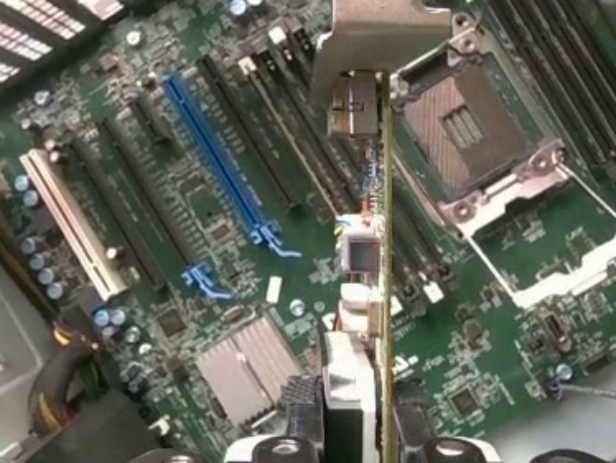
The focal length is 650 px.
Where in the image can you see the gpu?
(379,280)

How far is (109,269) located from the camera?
1.094 ft

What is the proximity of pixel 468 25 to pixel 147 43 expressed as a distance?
16.7 centimetres

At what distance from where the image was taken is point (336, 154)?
0.333 metres

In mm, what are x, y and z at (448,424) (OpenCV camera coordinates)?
(73, 99, 337)

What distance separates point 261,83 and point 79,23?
95 millimetres

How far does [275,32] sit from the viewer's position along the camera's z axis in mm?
315

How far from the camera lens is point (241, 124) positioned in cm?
32.6

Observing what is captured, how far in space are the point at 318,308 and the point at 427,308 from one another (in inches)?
2.21

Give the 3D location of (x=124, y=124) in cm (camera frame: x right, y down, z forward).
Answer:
(-9.7, -5.6, 34.0)

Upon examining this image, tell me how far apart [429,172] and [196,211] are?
0.122 m

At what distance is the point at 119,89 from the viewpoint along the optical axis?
0.340 meters

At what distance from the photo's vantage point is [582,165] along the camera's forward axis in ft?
1.074

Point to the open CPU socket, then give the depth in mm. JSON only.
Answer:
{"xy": [471, 124], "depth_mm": 329}

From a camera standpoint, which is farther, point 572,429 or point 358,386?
point 572,429

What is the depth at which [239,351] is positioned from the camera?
334mm

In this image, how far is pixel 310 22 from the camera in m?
0.332

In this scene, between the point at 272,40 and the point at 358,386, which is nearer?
the point at 358,386

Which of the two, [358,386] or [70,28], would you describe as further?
[70,28]
